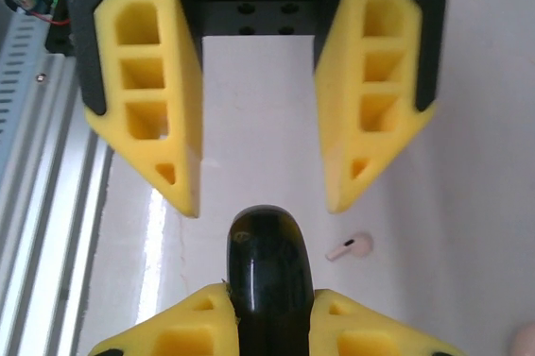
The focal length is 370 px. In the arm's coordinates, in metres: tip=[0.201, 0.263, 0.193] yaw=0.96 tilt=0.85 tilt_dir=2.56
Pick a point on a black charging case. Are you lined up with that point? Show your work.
Black charging case: pixel (269, 252)
Where the gripper would land, going straight down: (276, 309)
Offset right in the image: about -0.002 m
Offset up in the image: about 0.011 m
Image right, in the arm's axes = (cos(yaw), sin(yaw)) = (cos(0.96), sin(0.96)) = (0.574, 0.819)
Image up, in the arm's axes = (-sin(yaw), cos(yaw)) = (-0.819, 0.574)
Move = offset right * image right + offset up * image up = -0.002 * (0.574, 0.819) + 0.011 * (-0.819, 0.574) = (-0.010, 0.005) m
Goal = tip + move = (0.201, 0.263) + (-0.010, 0.005) = (0.191, 0.268) m
Distance to move = sqrt((-0.010)^2 + 0.005^2) = 0.011 m
Lined up (within 0.02 m)? 0.011 < 0.02, so yes
